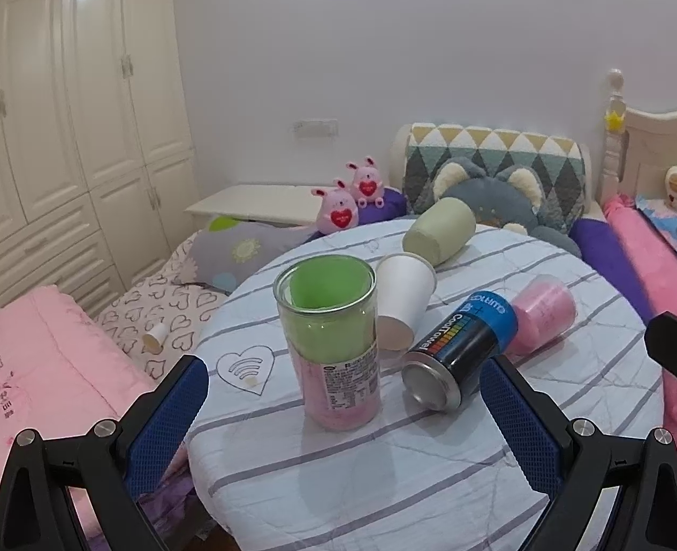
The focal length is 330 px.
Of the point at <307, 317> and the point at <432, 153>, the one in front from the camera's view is the point at <307, 317>.
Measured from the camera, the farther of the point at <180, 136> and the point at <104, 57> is the point at <180, 136>.
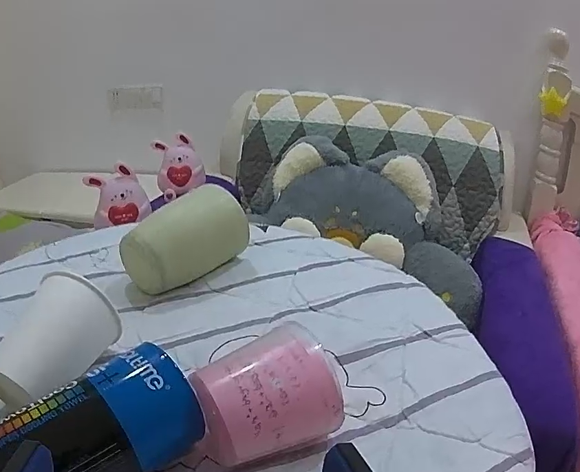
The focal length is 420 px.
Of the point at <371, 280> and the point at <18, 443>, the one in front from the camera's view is the point at <18, 443>.
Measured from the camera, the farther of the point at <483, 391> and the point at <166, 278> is the point at <166, 278>.
